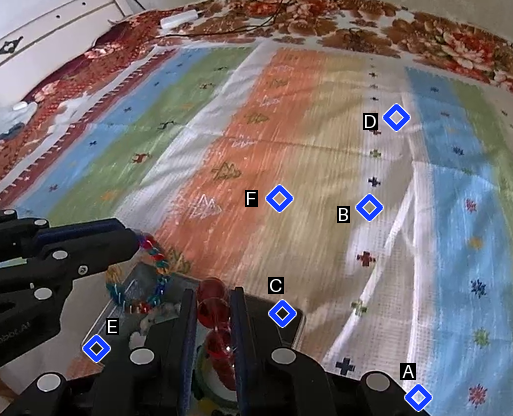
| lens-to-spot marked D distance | 46 centimeters |
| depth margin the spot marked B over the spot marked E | 16 centimeters |
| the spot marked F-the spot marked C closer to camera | the spot marked C |
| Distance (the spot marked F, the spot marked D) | 27 centimeters |
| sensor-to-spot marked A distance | 19 centimeters |
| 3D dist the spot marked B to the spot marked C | 20 centimeters |
